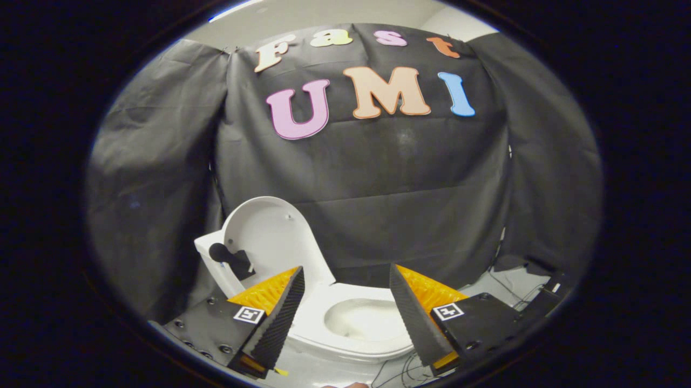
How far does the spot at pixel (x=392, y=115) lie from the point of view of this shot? Approximately 65.6 cm
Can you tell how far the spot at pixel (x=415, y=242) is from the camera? Approximately 77.4 cm
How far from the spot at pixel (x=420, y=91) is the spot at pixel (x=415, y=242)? Approximately 80.2 cm
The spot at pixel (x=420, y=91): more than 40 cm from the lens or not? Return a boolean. True
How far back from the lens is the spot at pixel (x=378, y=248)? Approximately 77.8 cm
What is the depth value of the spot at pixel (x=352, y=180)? Approximately 73.8 cm
